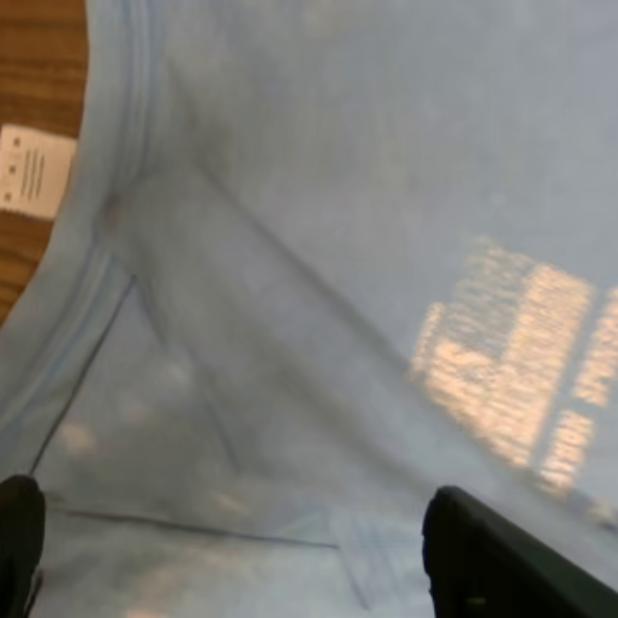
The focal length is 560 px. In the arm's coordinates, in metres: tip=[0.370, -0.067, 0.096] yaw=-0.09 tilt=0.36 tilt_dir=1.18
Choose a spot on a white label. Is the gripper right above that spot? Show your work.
White label: at (36, 153)
Going straight down, the gripper lands at: (204, 376)
Offset right in the picture ≈ -0.054 m
Offset up in the picture ≈ 0.073 m
Picture right, in the arm's axes = (cos(yaw), sin(yaw)) = (cos(-0.09), sin(-0.09)) = (0.996, -0.090)
Picture up, in the arm's axes = (-sin(yaw), cos(yaw)) = (0.090, 0.996)
Move = offset right × picture right + offset up × picture up = -0.054 × (0.996, -0.090) + 0.073 × (0.090, 0.996) = (-0.047, 0.078) m
New position = tip + move = (0.370, -0.067) + (-0.047, 0.078) = (0.323, 0.011) m
Distance to move = √((-0.047)² + 0.078²) = 0.091 m
Lined up (within 0.02 m)? 0.091 ≥ 0.02, so no
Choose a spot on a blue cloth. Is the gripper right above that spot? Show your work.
Blue cloth: at (411, 277)
Going straight down, the gripper lands at: (204, 376)
Offset right in the picture ≈ 0.072 m
Offset up in the picture ≈ 0.035 m
Picture right, in the arm's axes = (cos(yaw), sin(yaw)) = (cos(-0.09), sin(-0.09)) = (0.996, -0.090)
Picture up, in the arm's axes = (-sin(yaw), cos(yaw)) = (0.090, 0.996)
Move = offset right × picture right + offset up × picture up = 0.072 × (0.996, -0.090) + 0.035 × (0.090, 0.996) = (0.075, 0.028) m
New position = tip + move = (0.370, -0.067) + (0.075, 0.028) = (0.445, -0.039) m
Distance to move = √(0.075² + 0.028²) = 0.080 m
Lined up (within 0.02 m)? 0.080 ≥ 0.02, so no
